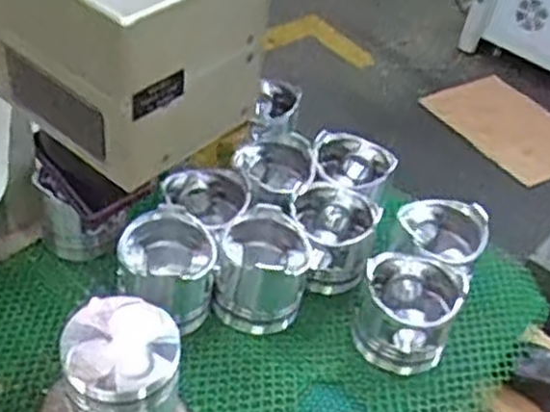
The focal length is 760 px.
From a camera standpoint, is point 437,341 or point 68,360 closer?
point 68,360

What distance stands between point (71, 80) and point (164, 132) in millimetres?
49

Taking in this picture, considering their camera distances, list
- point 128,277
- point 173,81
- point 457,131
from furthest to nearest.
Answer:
point 457,131 > point 128,277 > point 173,81

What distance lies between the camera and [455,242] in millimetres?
837

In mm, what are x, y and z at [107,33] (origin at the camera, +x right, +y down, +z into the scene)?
(-70, -72, 315)

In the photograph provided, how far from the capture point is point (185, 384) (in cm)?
68.5

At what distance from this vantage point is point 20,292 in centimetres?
74.9

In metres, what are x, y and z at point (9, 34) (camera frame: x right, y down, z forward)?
(-0.130, -0.084, 0.367)

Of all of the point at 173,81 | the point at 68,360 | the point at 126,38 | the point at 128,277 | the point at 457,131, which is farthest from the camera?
the point at 457,131

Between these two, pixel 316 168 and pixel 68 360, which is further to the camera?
pixel 316 168

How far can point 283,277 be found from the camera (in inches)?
27.83

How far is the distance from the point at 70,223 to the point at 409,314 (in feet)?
1.129

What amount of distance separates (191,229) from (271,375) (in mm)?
158

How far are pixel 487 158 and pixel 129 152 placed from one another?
91.44 inches

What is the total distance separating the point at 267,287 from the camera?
71.4 cm

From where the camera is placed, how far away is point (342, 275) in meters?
0.793

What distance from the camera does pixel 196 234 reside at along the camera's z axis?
0.735 metres

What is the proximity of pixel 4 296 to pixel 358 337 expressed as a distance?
13.87 inches

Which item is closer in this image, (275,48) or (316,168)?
(316,168)

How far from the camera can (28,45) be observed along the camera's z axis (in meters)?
0.359

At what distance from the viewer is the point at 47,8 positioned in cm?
33.3

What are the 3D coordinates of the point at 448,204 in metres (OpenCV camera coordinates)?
(0.184, -0.002, 0.815)

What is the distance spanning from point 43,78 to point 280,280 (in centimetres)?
38.7
